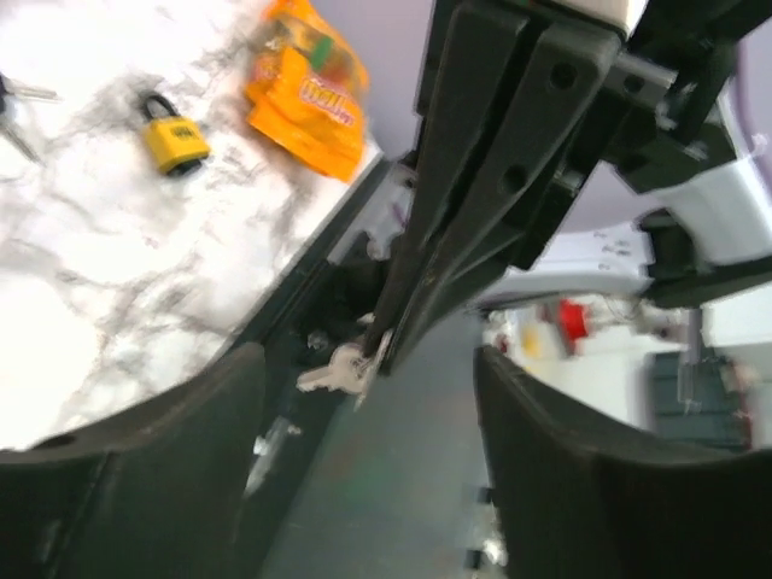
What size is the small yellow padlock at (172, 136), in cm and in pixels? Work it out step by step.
Real size ≈ 7.3 cm
Edges: (151, 92), (190, 171)
Size in the image = √((190 - 151)² + (171 - 92)²) = 88 px
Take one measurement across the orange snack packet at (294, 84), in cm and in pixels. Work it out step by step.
Real size ≈ 13.0 cm
Edges: (249, 76), (364, 98)
Size in the image = √((364 - 249)² + (98 - 76)²) = 117 px
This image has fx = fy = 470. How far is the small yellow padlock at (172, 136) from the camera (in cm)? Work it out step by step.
Distance from the camera = focal length · real size / size in the image = 470 · 7.3 / 88 = 39.0 cm
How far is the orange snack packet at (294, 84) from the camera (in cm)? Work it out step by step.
Distance from the camera = focal length · real size / size in the image = 470 · 13.0 / 117 = 52.2 cm
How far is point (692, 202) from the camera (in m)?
0.326
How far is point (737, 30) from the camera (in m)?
0.202
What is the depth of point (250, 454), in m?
0.130
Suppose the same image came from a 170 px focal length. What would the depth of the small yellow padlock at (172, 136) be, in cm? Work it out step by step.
Distance from the camera = focal length · real size / size in the image = 170 · 7.3 / 88 = 14.1 cm
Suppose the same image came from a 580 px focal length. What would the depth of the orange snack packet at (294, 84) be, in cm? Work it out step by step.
Distance from the camera = focal length · real size / size in the image = 580 · 13.0 / 117 = 64.4 cm
